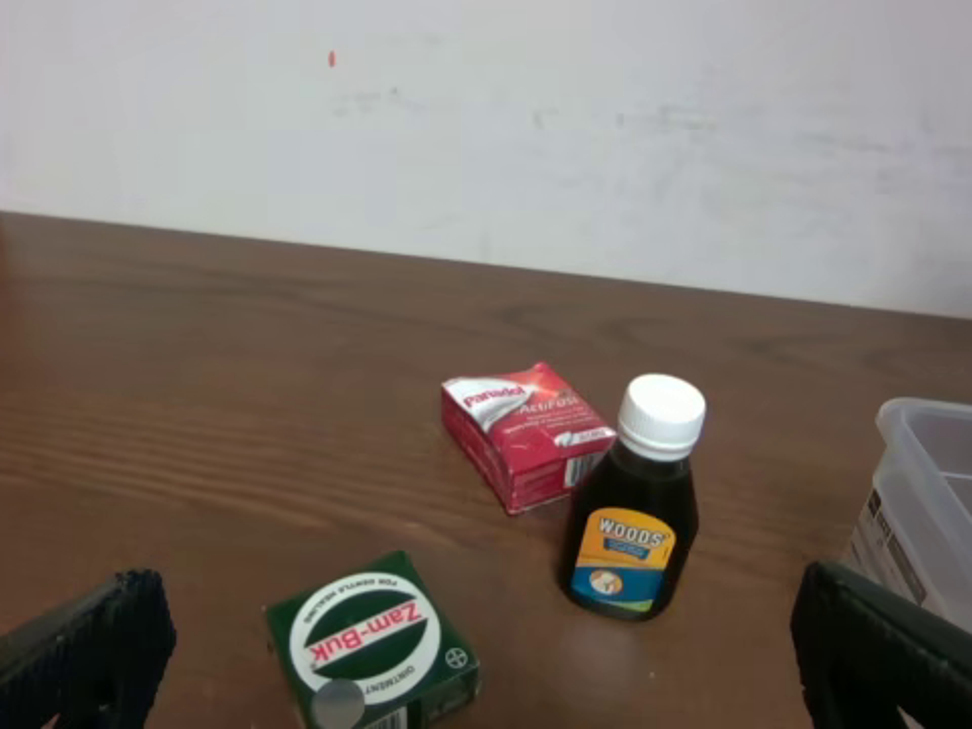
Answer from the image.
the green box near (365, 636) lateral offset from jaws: left by 4 cm
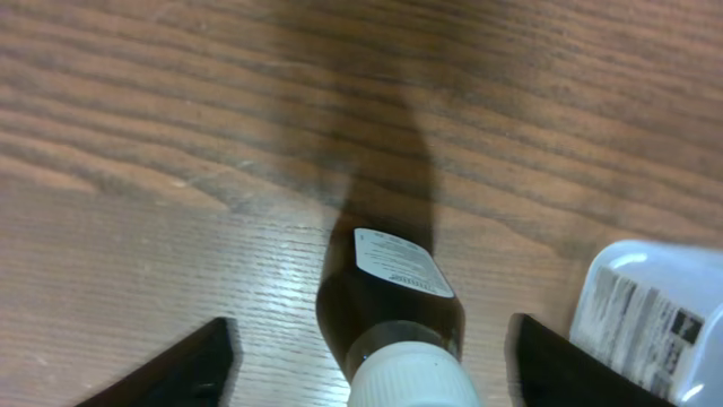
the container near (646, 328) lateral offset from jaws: right by 11 cm
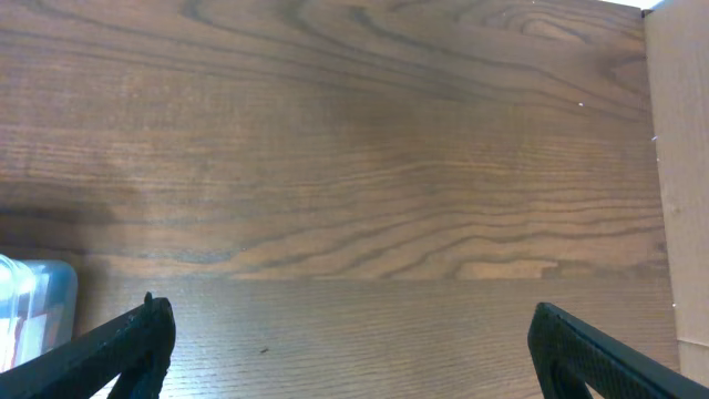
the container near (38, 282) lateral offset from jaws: left by 21 cm
